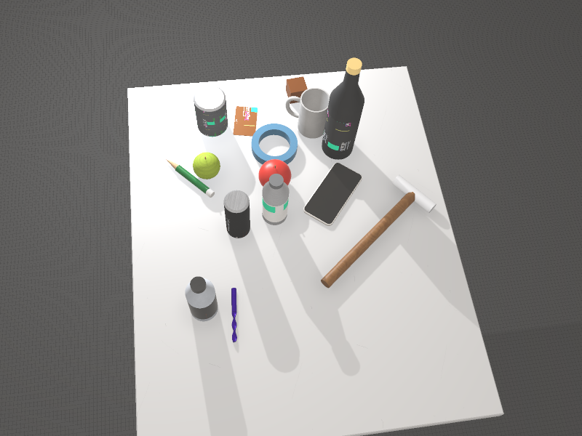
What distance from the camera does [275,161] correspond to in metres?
1.381

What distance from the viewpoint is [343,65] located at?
7.796 feet

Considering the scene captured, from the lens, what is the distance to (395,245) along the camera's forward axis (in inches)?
54.16

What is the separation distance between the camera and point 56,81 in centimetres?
228.0

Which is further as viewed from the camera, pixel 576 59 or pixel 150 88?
pixel 576 59

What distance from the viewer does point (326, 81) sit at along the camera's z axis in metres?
1.573

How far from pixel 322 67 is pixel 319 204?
111.1 cm

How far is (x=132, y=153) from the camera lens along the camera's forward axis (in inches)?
57.07

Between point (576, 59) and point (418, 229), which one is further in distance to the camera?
point (576, 59)

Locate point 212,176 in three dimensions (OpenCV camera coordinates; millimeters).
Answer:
(-181, -94, 1401)

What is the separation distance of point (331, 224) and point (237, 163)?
0.271 m

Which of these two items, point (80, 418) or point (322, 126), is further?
point (80, 418)

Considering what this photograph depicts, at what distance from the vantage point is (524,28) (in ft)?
8.225

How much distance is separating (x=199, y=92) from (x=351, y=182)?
409 millimetres

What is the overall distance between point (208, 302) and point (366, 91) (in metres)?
0.712

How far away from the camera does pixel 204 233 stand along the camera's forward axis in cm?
136.6

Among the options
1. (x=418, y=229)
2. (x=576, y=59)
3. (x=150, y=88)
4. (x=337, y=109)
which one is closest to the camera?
(x=337, y=109)

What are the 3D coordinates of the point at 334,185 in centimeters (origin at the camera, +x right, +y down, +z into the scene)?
(10.1, -7.6, 142.7)

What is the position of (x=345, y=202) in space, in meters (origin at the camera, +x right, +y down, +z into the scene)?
(0.125, -0.036, 1.409)

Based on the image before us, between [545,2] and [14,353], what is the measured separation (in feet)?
7.977

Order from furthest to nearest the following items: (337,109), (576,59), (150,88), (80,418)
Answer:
(576,59) > (80,418) > (150,88) > (337,109)

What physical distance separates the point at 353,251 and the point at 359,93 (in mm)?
339

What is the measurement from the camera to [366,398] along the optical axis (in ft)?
4.012
